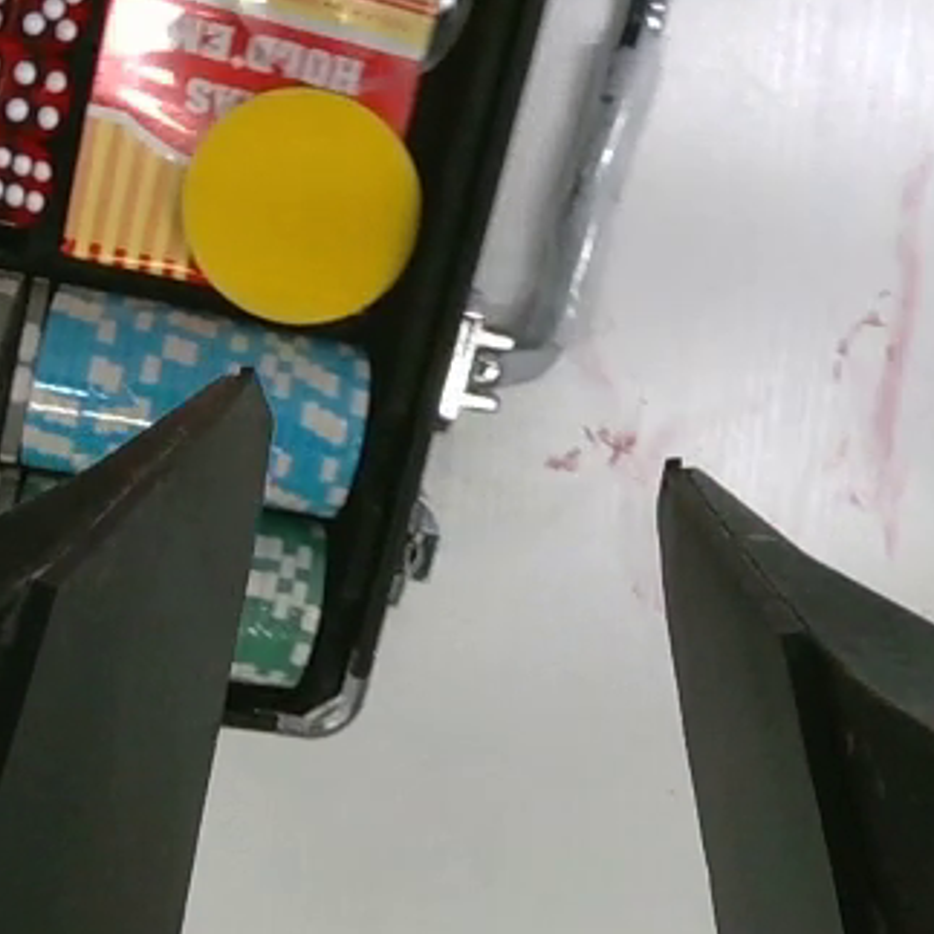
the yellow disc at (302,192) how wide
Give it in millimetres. approx. 49 millimetres
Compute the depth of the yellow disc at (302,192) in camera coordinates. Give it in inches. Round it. approx. 9 inches
